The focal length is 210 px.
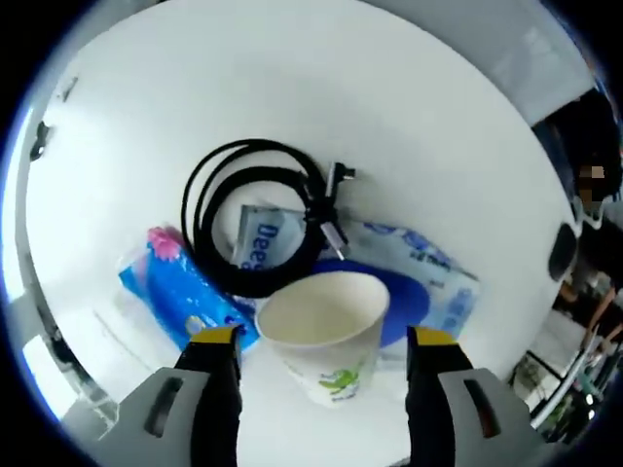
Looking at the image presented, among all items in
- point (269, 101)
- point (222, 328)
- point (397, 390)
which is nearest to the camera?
point (222, 328)

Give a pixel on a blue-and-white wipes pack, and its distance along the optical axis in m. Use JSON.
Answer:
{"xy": [429, 282], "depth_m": 0.154}

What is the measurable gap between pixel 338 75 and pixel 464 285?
0.213 meters

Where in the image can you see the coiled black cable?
[247, 228]

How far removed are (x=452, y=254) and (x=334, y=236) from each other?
4.50 inches

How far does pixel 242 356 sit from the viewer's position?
0.172 meters

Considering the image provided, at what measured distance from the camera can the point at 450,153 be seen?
0.142 meters

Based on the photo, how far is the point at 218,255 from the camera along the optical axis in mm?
135

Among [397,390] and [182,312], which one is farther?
[397,390]

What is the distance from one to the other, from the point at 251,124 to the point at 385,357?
0.234 meters

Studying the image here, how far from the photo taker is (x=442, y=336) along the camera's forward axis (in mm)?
82

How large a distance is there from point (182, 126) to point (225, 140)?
53 mm

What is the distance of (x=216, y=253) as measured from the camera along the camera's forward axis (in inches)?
5.30

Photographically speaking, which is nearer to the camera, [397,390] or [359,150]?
[359,150]

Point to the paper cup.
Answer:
(322,336)

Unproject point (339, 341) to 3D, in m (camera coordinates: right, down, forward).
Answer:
(0.008, 0.045, 0.082)

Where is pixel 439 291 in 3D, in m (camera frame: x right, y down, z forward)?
(0.103, 0.047, 0.155)

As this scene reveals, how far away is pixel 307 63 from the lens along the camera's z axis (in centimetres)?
12.8

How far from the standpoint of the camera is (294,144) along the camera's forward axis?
5.56 inches

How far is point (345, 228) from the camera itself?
0.145 m

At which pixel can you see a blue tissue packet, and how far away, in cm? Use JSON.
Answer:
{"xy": [185, 298], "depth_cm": 13.9}
